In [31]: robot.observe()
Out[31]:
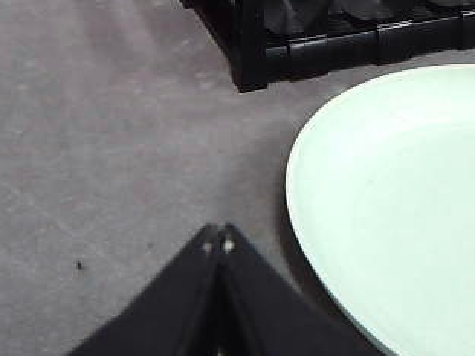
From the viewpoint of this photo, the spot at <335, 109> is 317 millimetres away.
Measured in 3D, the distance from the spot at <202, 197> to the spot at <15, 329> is 94 millimetres.
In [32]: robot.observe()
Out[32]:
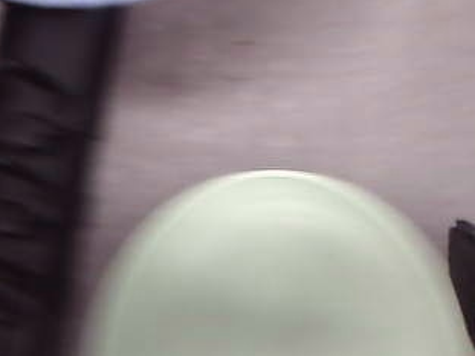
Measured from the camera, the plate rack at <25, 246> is 446 millimetres away.
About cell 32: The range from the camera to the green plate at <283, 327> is 364 millimetres.
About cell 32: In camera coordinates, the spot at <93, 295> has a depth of 434 millimetres.
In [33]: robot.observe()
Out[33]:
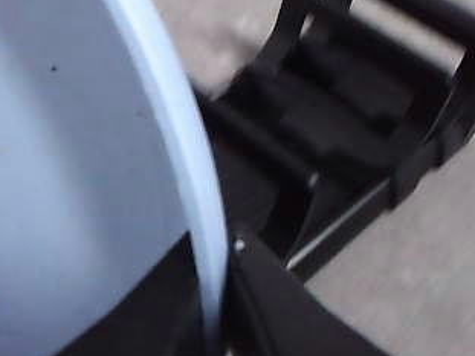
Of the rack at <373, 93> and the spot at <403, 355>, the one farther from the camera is the rack at <373, 93>.
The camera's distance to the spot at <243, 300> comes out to 103 millimetres.
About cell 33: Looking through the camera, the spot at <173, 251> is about 118 millimetres away.
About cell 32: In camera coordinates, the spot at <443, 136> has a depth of 354 millimetres.
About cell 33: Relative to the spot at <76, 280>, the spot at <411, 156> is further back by 210 millimetres.
